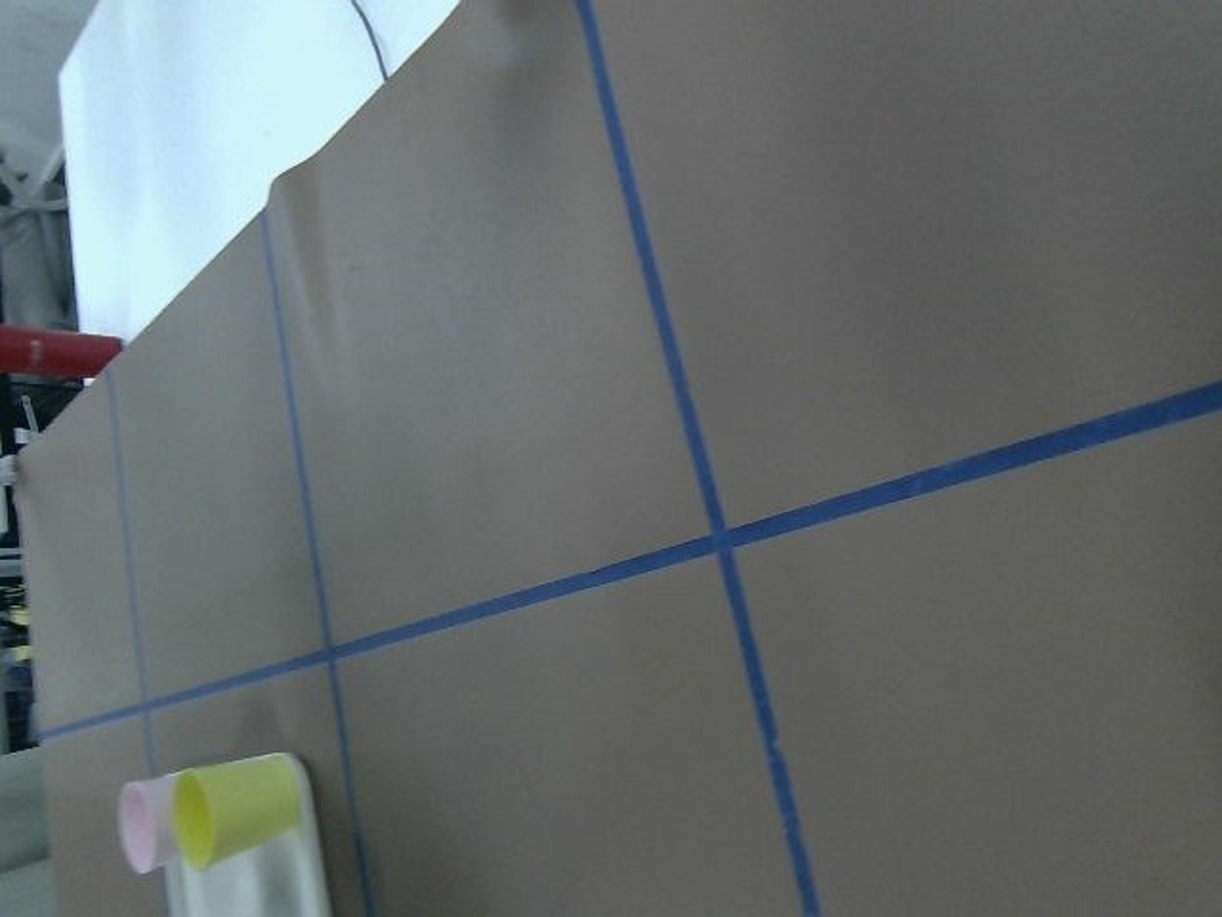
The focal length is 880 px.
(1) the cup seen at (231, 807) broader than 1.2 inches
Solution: Yes.
